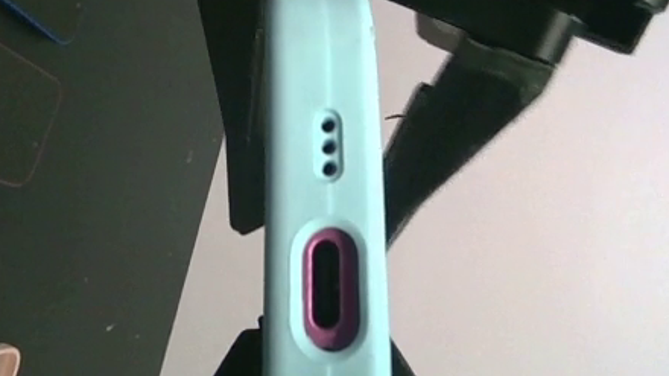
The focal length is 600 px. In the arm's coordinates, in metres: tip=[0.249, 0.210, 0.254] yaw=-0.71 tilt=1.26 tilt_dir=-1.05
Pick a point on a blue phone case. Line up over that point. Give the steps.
Blue phone case: at (327, 133)
Where the gripper would land: left of the picture
Error right in the picture ≈ 0.002 m
Error up in the picture ≈ 0.048 m
Picture right, in the arm's axes = (cos(yaw), sin(yaw)) = (cos(-0.71), sin(-0.71)) = (0.758, -0.652)
Picture up, in the arm's axes = (-sin(yaw), cos(yaw)) = (0.652, 0.758)
Move = error right × picture right + error up × picture up = 0.002 × (0.758, -0.652) + 0.048 × (0.652, 0.758) = (0.033, 0.035) m
Goal = tip + move = (0.249, 0.210) + (0.033, 0.035) = (0.282, 0.245) m
Length of the move = √(0.033² + 0.035²) = 0.048 m
Lined up to begin with (within 0.02 m)? 0.048 ≥ 0.02, so no
